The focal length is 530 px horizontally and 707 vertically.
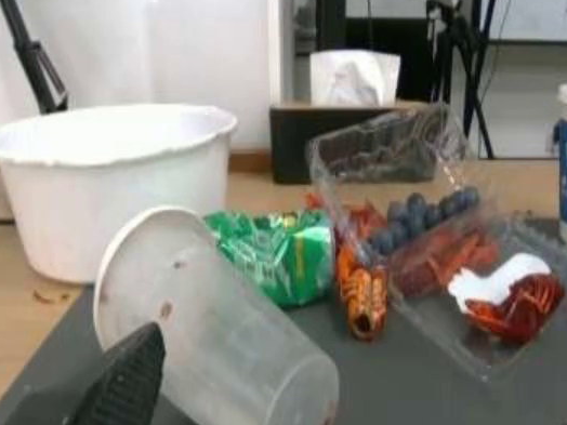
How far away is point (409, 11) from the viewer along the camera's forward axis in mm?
2535

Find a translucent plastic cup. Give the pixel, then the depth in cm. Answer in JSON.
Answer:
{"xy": [222, 348], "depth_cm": 26.9}

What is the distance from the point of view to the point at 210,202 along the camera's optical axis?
509mm

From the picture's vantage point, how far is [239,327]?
0.897 feet

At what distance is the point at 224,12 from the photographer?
0.750m

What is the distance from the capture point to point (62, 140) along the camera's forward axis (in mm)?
597

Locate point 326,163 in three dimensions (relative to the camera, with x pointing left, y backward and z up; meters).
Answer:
(-0.037, -0.448, 0.030)

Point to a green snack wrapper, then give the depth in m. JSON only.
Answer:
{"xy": [279, 252], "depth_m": 0.420}

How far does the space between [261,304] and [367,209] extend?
20.3 centimetres

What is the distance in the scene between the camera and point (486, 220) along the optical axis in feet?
1.598

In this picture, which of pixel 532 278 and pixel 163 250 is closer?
pixel 163 250

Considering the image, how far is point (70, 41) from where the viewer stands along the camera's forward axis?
2.670 ft

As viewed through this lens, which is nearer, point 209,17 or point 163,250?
point 163,250

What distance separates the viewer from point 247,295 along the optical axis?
289 millimetres

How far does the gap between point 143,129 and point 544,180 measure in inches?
21.58

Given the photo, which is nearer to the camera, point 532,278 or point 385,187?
point 532,278

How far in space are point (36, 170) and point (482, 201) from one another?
1.287ft

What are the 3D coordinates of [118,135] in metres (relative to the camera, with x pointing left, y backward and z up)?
(0.186, -0.628, 0.064)

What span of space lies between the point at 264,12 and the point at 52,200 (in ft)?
1.296

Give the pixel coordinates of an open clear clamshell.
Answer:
(455, 250)
